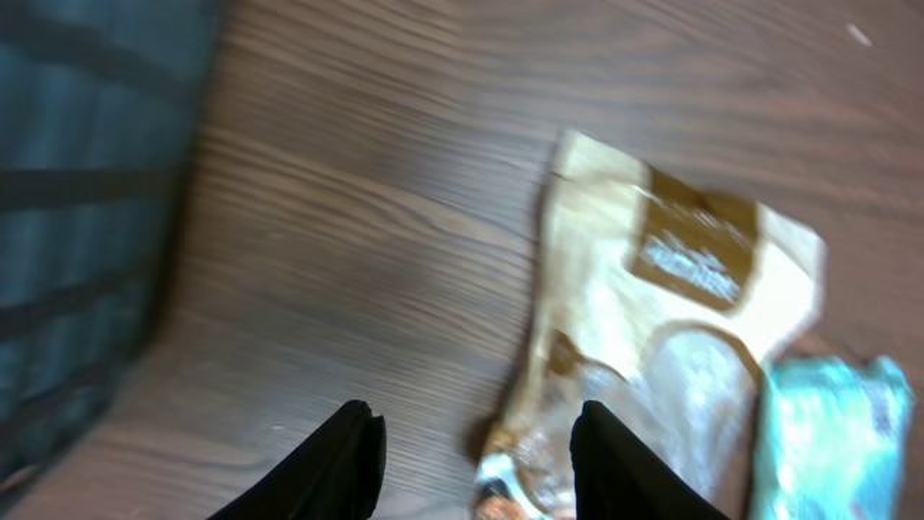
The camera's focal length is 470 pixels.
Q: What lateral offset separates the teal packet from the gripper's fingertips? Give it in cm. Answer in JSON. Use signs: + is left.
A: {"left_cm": -20.5}
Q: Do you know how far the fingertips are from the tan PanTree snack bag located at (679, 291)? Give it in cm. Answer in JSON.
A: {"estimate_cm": 17.7}
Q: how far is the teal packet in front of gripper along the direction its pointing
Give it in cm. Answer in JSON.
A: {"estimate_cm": 12.3}
